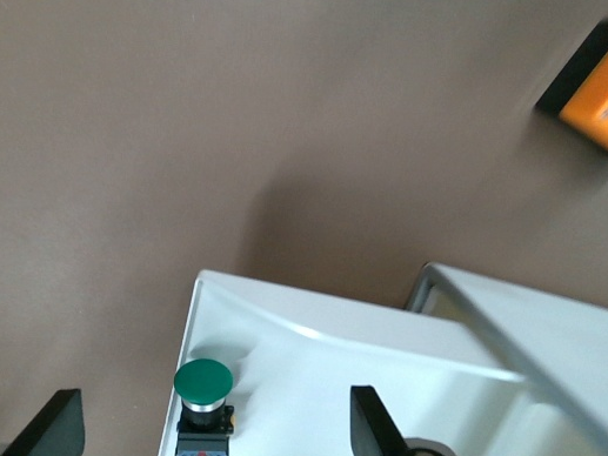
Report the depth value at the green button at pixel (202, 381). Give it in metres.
Approximately 0.277 m
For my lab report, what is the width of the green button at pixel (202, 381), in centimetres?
Approximately 3.5 cm
